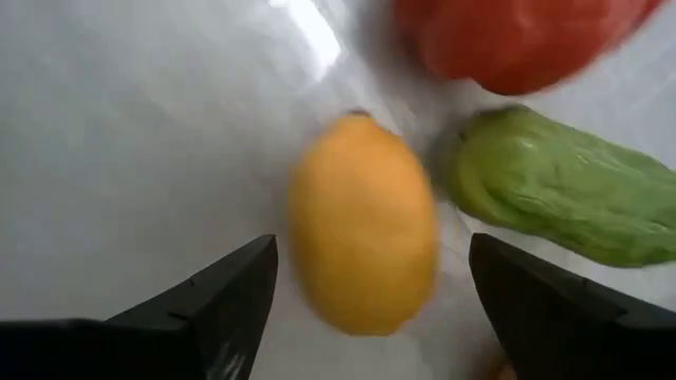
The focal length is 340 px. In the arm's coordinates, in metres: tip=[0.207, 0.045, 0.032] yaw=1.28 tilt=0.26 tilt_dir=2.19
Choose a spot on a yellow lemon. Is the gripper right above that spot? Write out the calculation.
Yellow lemon: pixel (362, 238)
Spot straight below the gripper: (375, 251)
Error right in the picture ≈ -0.005 m
Error up in the picture ≈ 0.006 m
Picture right, in the arm's axes = (cos(yaw), sin(yaw)) = (cos(1.28), sin(1.28)) = (0.287, 0.958)
Picture up, in the arm's axes = (-sin(yaw), cos(yaw)) = (-0.958, 0.287)
Move = error right × picture right + error up × picture up = -0.005 × (0.287, 0.958) + 0.006 × (-0.958, 0.287) = (-0.007, -0.003) m
Target = tip + move = (0.207, 0.045) + (-0.007, -0.003) = (0.200, 0.042) m
Distance to move = √((-0.007)² + (-0.003)²) = 0.008 m
Lined up (within 0.02 m)? 0.008 < 0.02, so yes
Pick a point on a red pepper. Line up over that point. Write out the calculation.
Red pepper: pixel (519, 38)
Spot straight below the gripper: (375, 251)
Error right in the picture ≈ 0.040 m
Error up in the picture ≈ 0.064 m
Picture right, in the arm's axes = (cos(yaw), sin(yaw)) = (cos(1.28), sin(1.28)) = (0.287, 0.958)
Picture up, in the arm's axes = (-sin(yaw), cos(yaw)) = (-0.958, 0.287)
Move = error right × picture right + error up × picture up = 0.040 × (0.287, 0.958) + 0.064 × (-0.958, 0.287) = (-0.050, 0.057) m
Target = tip + move = (0.207, 0.045) + (-0.050, 0.057) = (0.157, 0.102) m
Distance to move = √((-0.050)² + 0.057²) = 0.076 m
Lined up to begin with (within 0.02 m)? 0.076 ≥ 0.02, so no
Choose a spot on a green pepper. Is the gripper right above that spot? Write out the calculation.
Green pepper: pixel (559, 201)
Spot straight below the gripper: (375, 251)
Error right in the picture ≈ 0.068 m
Error up in the picture ≈ 0.014 m
Picture right, in the arm's axes = (cos(yaw), sin(yaw)) = (cos(1.28), sin(1.28)) = (0.287, 0.958)
Picture up, in the arm's axes = (-sin(yaw), cos(yaw)) = (-0.958, 0.287)
Move = error right × picture right + error up × picture up = 0.068 × (0.287, 0.958) + 0.014 × (-0.958, 0.287) = (0.006, 0.069) m
Target = tip + move = (0.207, 0.045) + (0.006, 0.069) = (0.213, 0.114) m
Distance to move = √(0.006² + 0.069²) = 0.069 m
Lined up (within 0.02 m)? 0.069 ≥ 0.02, so no
